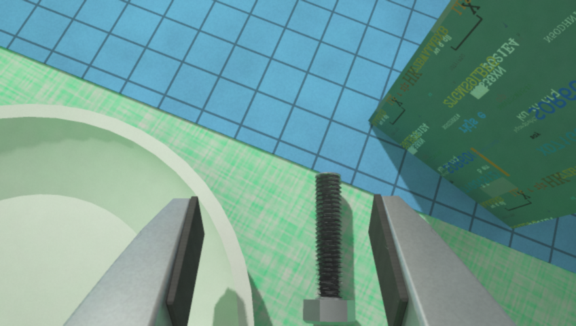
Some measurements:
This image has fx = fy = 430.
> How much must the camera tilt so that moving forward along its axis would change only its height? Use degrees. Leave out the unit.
18
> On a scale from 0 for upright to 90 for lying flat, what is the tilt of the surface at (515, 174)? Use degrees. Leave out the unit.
0
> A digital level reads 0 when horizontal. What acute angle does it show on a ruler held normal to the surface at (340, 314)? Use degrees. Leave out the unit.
90
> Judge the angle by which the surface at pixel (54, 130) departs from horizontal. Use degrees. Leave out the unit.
38
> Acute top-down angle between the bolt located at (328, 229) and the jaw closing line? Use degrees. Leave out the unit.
88
